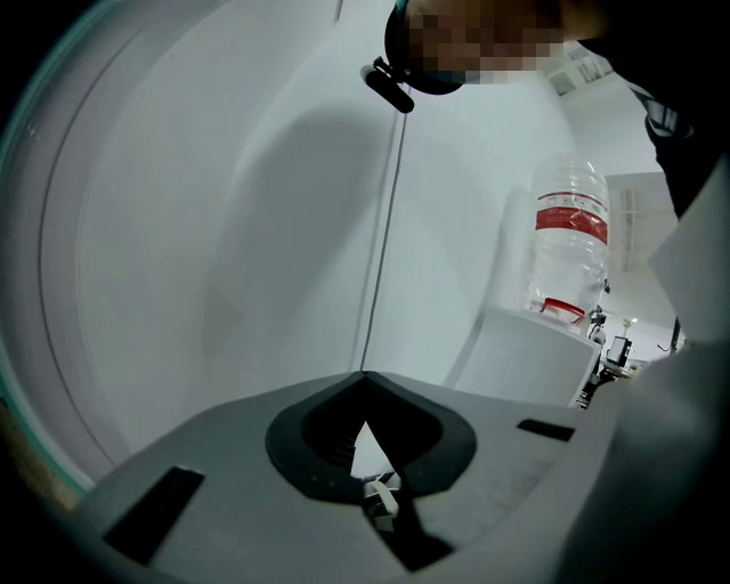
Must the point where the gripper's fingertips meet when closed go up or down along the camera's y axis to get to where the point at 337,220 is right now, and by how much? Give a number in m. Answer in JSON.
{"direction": "up", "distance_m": 0.166}

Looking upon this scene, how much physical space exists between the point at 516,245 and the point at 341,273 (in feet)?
1.602

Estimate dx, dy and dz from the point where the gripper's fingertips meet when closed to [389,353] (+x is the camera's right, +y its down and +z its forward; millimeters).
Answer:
(44, 83, 247)

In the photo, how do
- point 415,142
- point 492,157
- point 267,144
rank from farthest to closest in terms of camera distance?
1. point 492,157
2. point 415,142
3. point 267,144

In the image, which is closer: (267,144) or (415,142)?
(267,144)

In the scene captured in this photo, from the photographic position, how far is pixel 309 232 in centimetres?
25.9

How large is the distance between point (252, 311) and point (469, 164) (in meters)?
0.527

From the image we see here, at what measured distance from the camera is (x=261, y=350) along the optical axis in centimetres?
28.4

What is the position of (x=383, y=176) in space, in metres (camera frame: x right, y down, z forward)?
(0.032, -0.195, 0.263)

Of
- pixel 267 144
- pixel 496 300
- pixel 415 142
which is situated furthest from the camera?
pixel 496 300

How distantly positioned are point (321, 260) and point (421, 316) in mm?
234

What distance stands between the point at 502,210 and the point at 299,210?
471 mm

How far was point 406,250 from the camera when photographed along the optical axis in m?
0.310

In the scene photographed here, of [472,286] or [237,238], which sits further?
[472,286]

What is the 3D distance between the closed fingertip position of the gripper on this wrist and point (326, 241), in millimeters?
220

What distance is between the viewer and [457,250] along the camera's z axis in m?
0.340

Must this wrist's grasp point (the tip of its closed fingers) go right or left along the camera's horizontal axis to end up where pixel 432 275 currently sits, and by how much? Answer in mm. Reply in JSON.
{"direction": "right", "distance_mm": 131}

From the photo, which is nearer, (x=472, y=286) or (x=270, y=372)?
(x=270, y=372)

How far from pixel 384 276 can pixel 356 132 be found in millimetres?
259

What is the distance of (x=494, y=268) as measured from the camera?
38.4cm

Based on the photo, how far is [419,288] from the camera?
33.7cm

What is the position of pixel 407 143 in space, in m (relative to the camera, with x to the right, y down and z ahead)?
(0.078, -0.270, 0.255)

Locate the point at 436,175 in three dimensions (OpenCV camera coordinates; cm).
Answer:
(13.8, -22.4, 28.5)

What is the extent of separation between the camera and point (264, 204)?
0.229 metres

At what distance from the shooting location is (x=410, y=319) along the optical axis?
35.0 centimetres

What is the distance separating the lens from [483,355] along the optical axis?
384mm

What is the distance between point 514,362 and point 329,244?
0.471m
